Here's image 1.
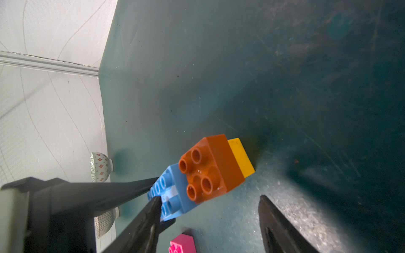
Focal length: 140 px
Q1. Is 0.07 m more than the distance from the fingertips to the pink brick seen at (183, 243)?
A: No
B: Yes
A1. A

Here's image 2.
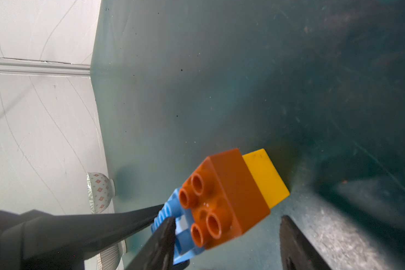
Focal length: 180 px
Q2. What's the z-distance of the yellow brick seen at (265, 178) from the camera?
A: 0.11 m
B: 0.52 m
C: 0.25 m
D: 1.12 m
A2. A

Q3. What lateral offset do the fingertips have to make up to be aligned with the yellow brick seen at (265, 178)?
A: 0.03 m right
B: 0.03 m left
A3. A

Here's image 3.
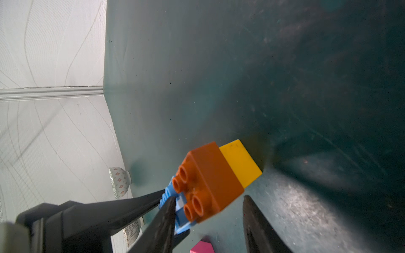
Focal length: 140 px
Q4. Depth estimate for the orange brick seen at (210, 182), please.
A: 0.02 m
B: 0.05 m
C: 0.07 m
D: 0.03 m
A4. C

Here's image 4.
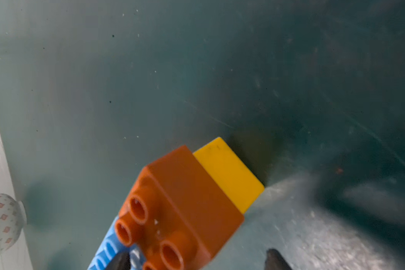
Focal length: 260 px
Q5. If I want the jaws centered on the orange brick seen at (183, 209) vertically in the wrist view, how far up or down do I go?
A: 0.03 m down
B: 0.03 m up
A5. B

